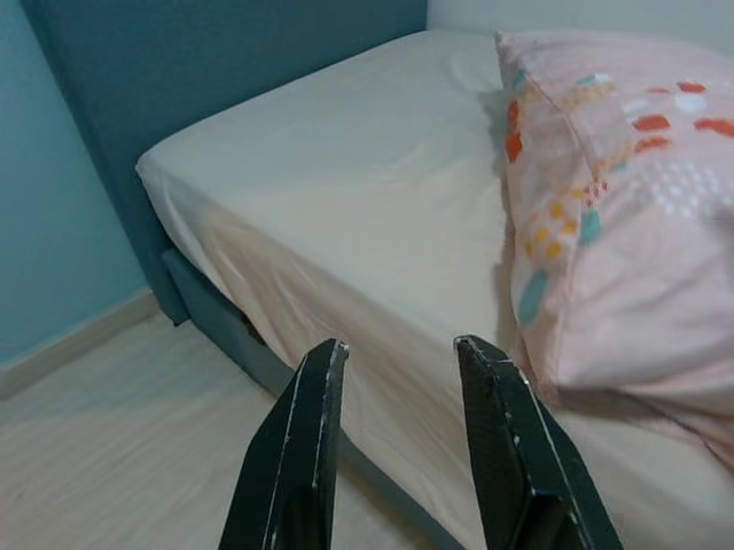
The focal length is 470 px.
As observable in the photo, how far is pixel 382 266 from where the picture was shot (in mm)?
509

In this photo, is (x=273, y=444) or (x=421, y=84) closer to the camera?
(x=273, y=444)

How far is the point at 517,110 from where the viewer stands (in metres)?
0.596

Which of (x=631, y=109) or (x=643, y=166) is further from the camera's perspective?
(x=631, y=109)

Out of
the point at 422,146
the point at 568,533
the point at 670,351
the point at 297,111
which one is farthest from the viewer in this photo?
the point at 297,111

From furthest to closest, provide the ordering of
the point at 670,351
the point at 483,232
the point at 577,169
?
the point at 483,232 > the point at 577,169 > the point at 670,351

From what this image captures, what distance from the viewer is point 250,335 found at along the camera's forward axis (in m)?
0.758

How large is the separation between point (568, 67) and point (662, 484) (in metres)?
0.451

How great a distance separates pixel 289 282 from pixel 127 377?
59.3 cm

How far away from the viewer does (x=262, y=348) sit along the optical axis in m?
0.753

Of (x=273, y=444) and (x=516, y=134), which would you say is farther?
(x=516, y=134)

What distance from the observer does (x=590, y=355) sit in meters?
0.293

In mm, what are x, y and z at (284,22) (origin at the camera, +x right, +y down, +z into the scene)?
(-162, -481, 879)

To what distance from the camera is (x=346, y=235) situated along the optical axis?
21.78 inches

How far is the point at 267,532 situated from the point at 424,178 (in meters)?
0.603

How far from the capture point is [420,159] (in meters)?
0.676

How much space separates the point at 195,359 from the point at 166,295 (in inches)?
5.82

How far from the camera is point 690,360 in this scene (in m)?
0.299

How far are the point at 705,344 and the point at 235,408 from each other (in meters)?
0.789

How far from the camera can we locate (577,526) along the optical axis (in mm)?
64

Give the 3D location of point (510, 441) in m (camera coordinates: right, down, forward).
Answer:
(0.022, 0.027, 0.075)

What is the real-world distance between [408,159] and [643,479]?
487mm

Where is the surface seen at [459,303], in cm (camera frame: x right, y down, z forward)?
(8.7, 2.6, 46.0)
